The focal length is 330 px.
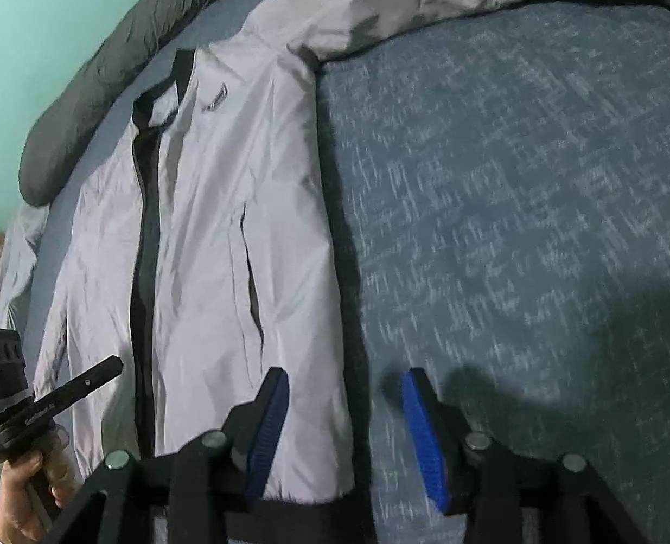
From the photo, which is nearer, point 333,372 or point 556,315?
point 556,315

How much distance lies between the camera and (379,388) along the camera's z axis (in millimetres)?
183

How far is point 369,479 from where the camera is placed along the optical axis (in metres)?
0.168

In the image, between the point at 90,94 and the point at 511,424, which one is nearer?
the point at 511,424

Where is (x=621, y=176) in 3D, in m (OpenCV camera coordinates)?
(0.159, -0.057, 0.129)

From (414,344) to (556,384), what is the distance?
8.2 cm

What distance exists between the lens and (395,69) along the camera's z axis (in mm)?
251

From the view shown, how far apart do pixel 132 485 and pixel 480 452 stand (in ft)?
0.275

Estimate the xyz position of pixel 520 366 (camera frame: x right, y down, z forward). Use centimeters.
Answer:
(9.2, 4.6, 14.3)

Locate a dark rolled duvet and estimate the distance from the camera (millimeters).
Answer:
[131, 45], 686 millimeters

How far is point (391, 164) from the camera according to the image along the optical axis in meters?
0.228

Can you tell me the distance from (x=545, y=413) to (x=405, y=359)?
0.084 meters

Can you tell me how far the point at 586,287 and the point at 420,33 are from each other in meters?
0.268

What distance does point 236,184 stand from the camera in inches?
11.91

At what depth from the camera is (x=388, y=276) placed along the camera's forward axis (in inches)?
8.00

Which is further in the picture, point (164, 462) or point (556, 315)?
point (556, 315)

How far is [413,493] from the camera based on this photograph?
0.151 meters

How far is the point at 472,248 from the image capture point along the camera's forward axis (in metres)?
0.177
